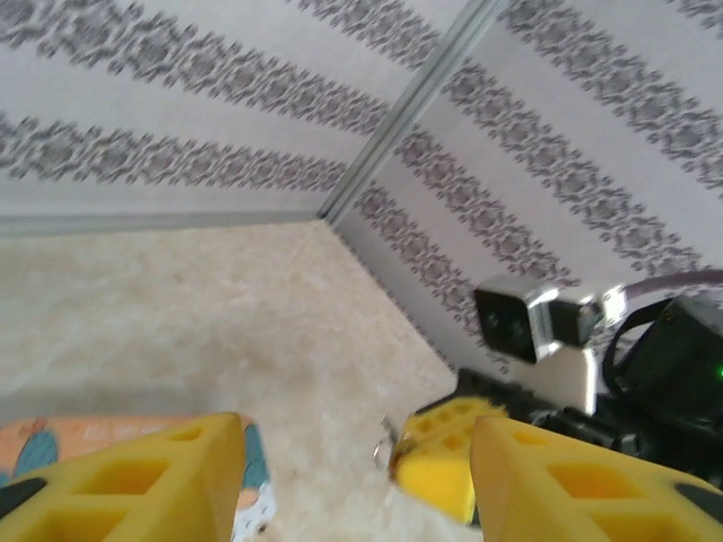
Operator: Am I right that pixel 393,215 is closer to the camera than pixel 264,311, or not? (Y/N)
Robot: N
Operator: is the camera less than 10 inches away from pixel 529,88
(Y/N)
Robot: N
Operator: pixel 105,280 or pixel 455,264 nearer to camera
Robot: pixel 105,280
